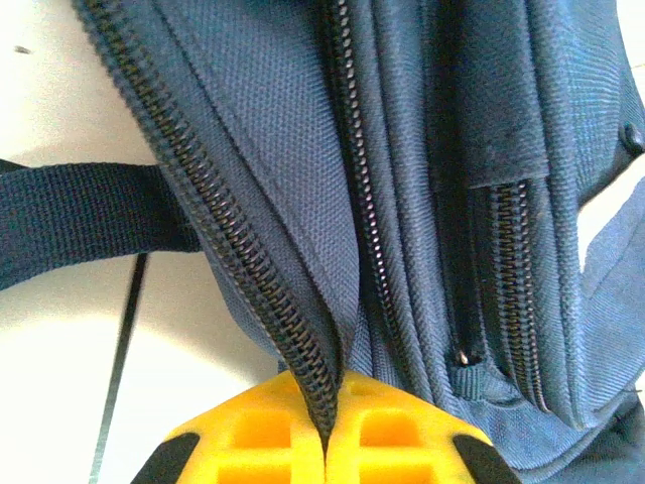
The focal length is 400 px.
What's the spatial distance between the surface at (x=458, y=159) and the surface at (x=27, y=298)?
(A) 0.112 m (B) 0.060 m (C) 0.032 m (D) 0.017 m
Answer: A
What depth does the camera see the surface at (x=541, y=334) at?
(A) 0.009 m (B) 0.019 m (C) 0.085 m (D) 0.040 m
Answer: C
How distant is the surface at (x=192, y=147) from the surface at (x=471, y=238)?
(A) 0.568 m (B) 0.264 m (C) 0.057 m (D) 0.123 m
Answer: C
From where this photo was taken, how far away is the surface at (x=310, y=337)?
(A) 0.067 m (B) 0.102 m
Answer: A
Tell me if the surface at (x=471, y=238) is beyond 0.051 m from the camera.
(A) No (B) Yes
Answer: B
